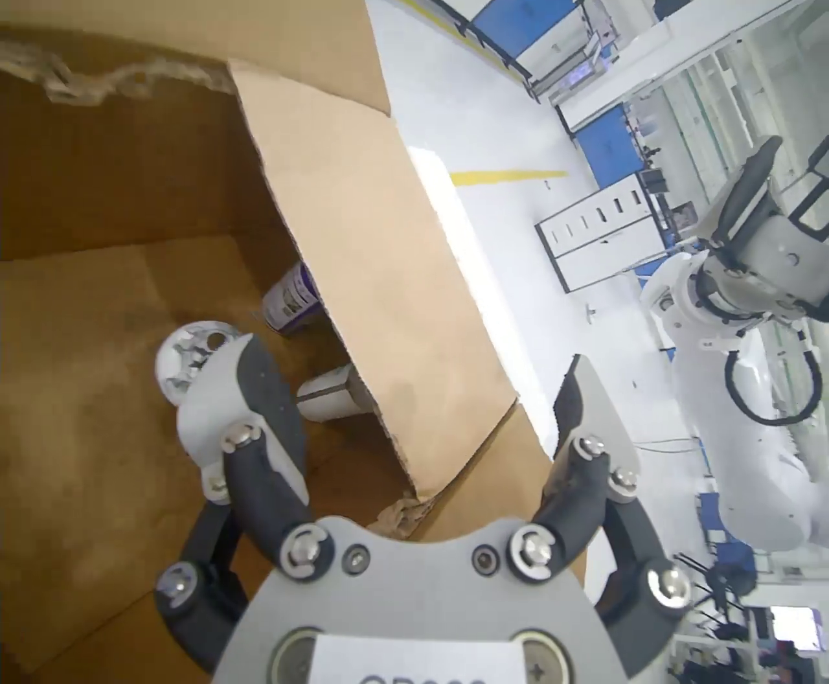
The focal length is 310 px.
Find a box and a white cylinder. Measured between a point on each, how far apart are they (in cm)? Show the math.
Box: pixel (159, 210), depth ≈ 19.7 cm
White cylinder: pixel (338, 392), depth ≈ 22.4 cm
Offset across the image ≈ 17.1 cm
Depth offset = 22.4 - 19.7 = 2.7 cm
Total distance = √(offset across the image² + depth offset²) = √(17.1² + 2.7²) = 17.3 cm
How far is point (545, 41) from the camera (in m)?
3.266
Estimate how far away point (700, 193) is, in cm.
429.5
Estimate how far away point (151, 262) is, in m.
0.219
